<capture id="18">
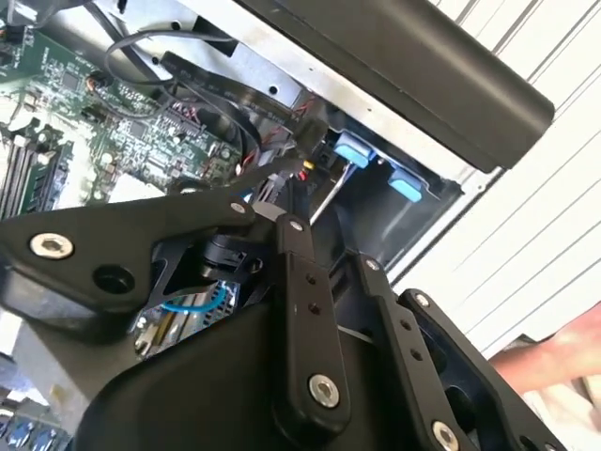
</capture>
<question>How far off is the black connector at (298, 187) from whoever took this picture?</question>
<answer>156 mm.</answer>
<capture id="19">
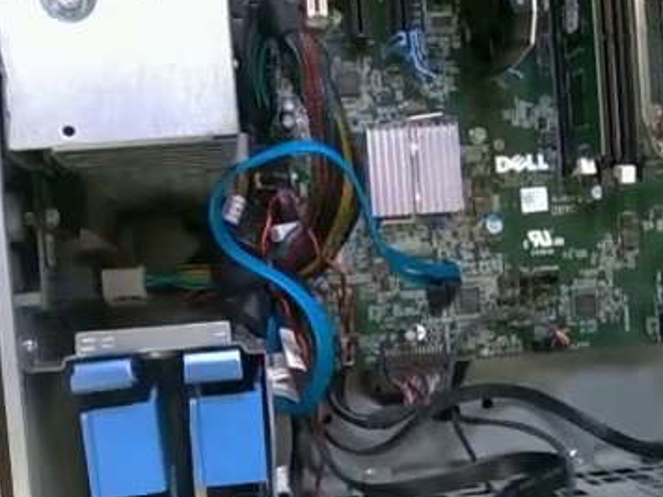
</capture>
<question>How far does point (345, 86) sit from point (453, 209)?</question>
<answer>76 mm.</answer>
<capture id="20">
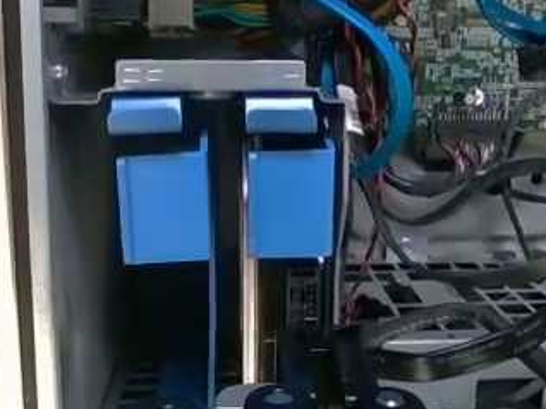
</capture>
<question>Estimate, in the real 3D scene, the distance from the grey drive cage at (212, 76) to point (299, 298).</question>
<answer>60 mm.</answer>
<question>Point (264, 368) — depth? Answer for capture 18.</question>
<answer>73 mm.</answer>
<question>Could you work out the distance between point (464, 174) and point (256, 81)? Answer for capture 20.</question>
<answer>167 mm.</answer>
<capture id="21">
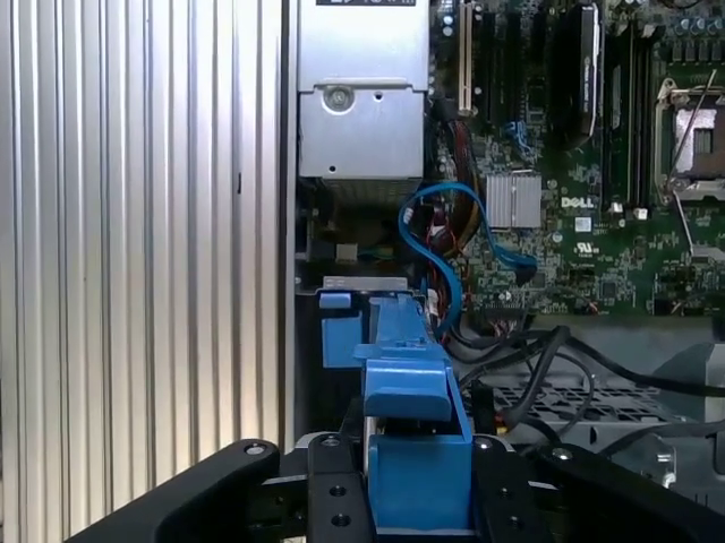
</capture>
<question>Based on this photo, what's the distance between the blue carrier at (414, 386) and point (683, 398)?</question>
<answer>292 mm.</answer>
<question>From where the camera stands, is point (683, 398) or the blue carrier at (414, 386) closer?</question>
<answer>The blue carrier at (414, 386).</answer>
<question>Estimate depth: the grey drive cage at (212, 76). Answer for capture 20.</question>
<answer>155 mm.</answer>
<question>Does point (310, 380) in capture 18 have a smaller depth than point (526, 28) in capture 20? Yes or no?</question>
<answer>Yes.</answer>
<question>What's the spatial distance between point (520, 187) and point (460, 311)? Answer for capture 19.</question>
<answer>67 mm.</answer>
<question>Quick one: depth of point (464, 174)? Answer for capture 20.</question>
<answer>298 mm.</answer>
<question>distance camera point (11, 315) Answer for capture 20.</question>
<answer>325 mm.</answer>
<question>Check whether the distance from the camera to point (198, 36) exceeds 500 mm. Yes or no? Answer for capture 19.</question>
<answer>No.</answer>
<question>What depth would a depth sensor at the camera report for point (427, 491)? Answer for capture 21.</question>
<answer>98 mm.</answer>
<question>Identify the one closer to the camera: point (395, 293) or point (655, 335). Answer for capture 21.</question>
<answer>Point (395, 293).</answer>
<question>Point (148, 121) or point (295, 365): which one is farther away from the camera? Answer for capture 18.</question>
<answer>Point (148, 121).</answer>
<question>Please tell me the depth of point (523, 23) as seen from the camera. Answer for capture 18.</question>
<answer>273 mm.</answer>
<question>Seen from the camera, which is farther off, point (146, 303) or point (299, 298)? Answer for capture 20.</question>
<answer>Point (146, 303).</answer>
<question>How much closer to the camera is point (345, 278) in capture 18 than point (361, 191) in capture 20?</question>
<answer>171 mm.</answer>
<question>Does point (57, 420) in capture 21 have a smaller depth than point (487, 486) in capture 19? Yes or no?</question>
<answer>No.</answer>
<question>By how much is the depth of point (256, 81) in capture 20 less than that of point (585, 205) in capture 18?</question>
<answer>193 mm.</answer>
